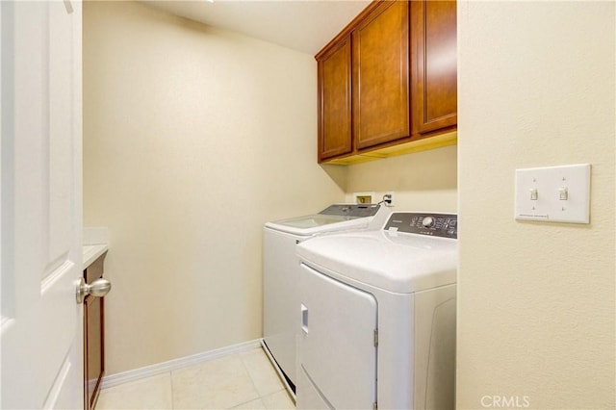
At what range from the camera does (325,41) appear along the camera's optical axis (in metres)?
2.08

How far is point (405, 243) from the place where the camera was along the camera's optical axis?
4.13ft

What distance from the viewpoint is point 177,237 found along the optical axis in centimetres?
182

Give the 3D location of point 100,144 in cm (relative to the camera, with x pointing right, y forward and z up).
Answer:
(-129, 161, 37)

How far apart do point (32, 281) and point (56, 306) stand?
149 millimetres

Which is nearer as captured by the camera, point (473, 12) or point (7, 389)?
point (7, 389)

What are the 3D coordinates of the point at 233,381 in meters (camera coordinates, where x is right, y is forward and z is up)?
(-0.49, 1.70, -1.16)

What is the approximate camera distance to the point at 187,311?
6.06 ft

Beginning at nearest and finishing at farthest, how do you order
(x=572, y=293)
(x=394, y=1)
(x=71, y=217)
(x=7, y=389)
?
(x=7, y=389)
(x=572, y=293)
(x=71, y=217)
(x=394, y=1)

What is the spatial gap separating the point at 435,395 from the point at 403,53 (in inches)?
62.9

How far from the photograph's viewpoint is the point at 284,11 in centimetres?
173

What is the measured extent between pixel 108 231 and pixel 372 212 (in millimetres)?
1722

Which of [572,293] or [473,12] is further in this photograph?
[473,12]

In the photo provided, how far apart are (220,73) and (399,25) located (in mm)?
1255

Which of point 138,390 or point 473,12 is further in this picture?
point 138,390

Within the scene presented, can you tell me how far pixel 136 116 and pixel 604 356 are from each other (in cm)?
223

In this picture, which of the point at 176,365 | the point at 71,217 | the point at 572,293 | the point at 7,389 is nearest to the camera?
the point at 7,389

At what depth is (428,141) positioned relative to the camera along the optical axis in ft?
4.88

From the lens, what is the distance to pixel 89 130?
62.2 inches

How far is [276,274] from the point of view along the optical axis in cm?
177

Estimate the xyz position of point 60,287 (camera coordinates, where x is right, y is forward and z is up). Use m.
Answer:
(-0.50, 0.52, -0.17)

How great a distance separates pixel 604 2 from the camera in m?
0.46

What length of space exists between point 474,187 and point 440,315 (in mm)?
423
